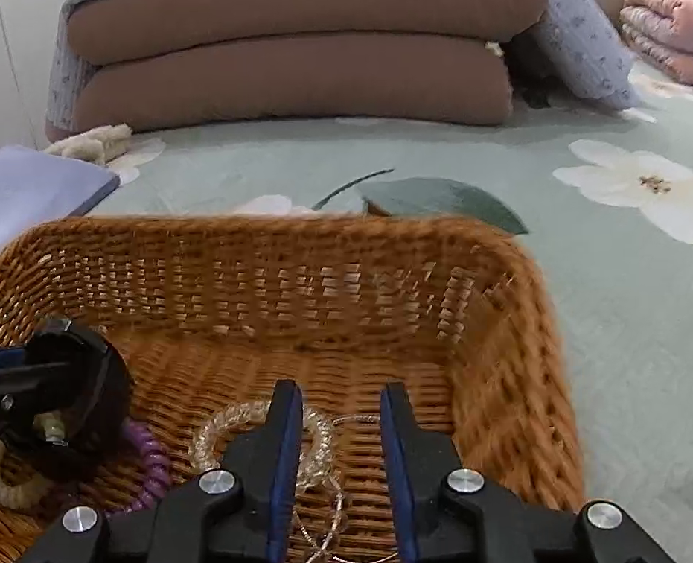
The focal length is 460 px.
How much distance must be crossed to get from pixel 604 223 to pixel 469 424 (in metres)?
0.238

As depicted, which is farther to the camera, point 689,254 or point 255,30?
point 255,30

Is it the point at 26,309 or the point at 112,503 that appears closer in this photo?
the point at 112,503

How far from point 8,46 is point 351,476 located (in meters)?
1.435

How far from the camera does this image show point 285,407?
107 mm

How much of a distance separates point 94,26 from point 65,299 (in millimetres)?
464

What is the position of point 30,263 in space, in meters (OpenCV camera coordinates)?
(-0.192, -0.010, 0.230)

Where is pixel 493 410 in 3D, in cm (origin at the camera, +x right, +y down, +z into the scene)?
(5.1, 4.5, 14.8)

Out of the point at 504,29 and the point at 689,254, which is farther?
the point at 504,29

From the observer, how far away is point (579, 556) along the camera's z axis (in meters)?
0.061

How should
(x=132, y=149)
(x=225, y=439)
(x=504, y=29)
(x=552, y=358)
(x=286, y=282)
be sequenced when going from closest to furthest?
(x=552, y=358), (x=225, y=439), (x=286, y=282), (x=504, y=29), (x=132, y=149)

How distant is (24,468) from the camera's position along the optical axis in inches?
6.34

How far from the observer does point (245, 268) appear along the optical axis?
8.54 inches

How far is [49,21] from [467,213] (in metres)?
1.446

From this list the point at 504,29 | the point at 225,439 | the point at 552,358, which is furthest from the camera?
the point at 504,29

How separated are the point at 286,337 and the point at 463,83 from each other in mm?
389

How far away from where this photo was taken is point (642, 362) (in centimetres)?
20.4

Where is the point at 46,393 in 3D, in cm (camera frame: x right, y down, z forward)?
(-11.3, 4.2, 14.1)

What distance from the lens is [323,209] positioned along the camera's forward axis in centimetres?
35.0

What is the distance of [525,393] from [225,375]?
136 millimetres

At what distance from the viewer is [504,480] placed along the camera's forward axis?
121 mm

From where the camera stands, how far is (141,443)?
0.510 feet

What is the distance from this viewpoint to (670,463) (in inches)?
6.13
